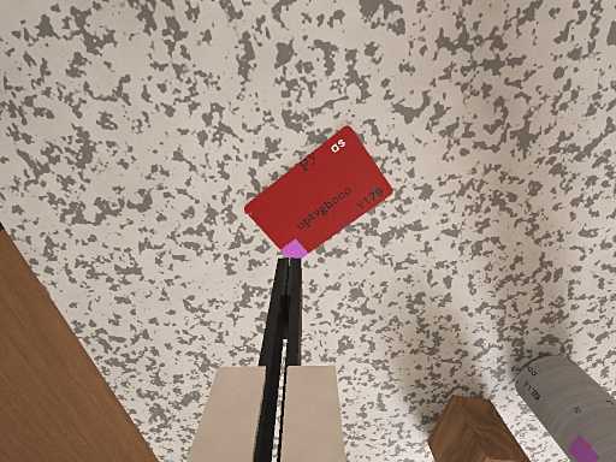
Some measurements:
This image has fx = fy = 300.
depth from camera for the block at (473,433)
Measure in mm.
about 240mm

Compared with pixel (126,313), is the card at (320,195) closer to the camera?
yes

Estimate depth: pixel (185,165). Measure in mm.
about 188mm

